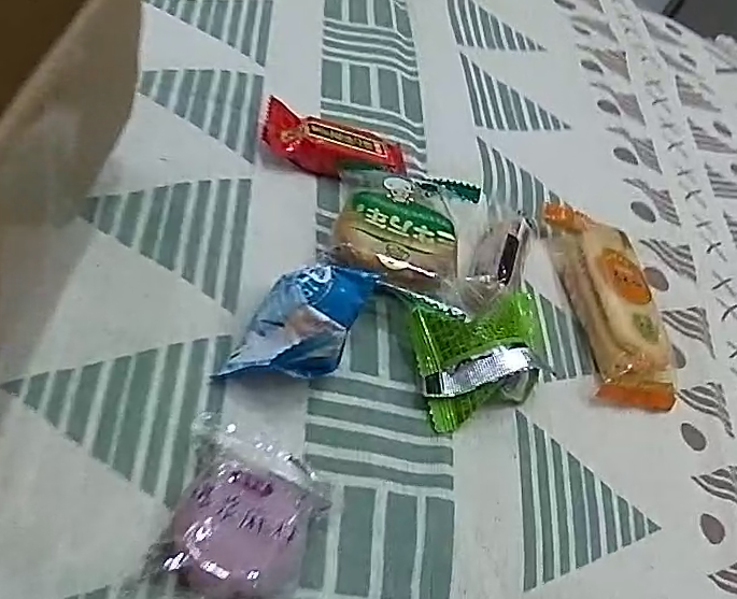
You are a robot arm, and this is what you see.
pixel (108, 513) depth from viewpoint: 0.212m
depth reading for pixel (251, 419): 0.250m
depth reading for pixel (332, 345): 0.251m
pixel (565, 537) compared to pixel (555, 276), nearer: pixel (565, 537)
